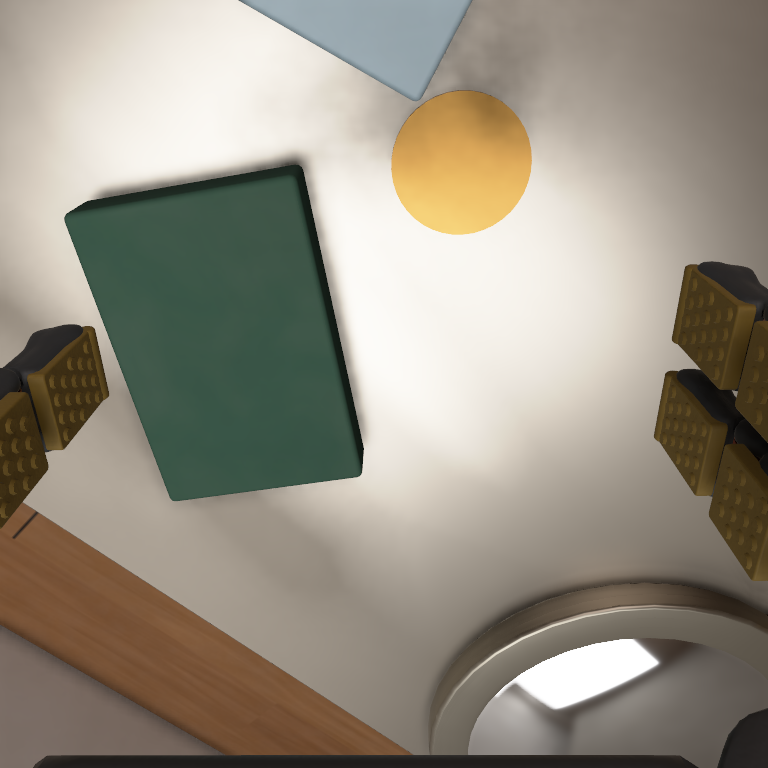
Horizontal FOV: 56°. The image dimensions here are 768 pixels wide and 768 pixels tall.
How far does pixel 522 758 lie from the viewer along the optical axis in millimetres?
56

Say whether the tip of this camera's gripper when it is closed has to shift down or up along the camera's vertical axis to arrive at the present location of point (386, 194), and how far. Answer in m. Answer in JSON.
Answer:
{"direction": "up", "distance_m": 0.077}

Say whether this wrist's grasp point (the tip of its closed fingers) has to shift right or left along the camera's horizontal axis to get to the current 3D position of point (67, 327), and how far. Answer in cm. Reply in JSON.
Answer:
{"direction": "left", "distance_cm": 7.1}

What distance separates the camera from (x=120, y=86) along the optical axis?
29.6 centimetres

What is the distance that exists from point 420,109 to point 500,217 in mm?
58

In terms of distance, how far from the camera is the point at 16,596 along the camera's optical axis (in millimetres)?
1512

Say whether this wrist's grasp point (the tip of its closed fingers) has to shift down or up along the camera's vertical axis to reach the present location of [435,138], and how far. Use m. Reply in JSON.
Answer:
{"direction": "up", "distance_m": 0.097}

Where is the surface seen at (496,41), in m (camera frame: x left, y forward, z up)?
(-0.045, 0.287, 0.137)

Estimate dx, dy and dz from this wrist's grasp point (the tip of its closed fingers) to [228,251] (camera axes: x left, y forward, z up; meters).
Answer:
(0.065, 0.133, 0.049)

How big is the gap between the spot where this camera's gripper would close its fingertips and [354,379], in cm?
19.0

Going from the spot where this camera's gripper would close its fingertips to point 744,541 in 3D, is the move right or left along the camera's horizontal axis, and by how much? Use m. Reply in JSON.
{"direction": "right", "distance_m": 0.067}

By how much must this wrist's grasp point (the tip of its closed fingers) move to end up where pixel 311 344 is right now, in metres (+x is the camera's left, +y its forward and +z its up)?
(0.032, 0.152, 0.011)

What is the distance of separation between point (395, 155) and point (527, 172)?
0.057 metres

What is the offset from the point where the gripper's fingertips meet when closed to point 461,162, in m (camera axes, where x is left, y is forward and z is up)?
(-0.033, 0.137, 0.088)

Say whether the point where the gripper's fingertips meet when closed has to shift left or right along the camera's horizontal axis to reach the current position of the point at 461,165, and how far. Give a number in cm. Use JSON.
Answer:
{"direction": "right", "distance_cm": 3.3}

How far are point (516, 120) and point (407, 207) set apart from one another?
0.189ft

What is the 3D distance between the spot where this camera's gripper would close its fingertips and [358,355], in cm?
18.4

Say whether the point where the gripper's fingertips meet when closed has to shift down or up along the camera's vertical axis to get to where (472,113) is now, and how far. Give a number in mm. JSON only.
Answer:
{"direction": "up", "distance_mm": 106}

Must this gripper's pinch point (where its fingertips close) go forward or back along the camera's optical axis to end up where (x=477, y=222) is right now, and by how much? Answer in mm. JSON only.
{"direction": "forward", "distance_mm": 149}

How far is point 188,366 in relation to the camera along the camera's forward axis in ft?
1.074
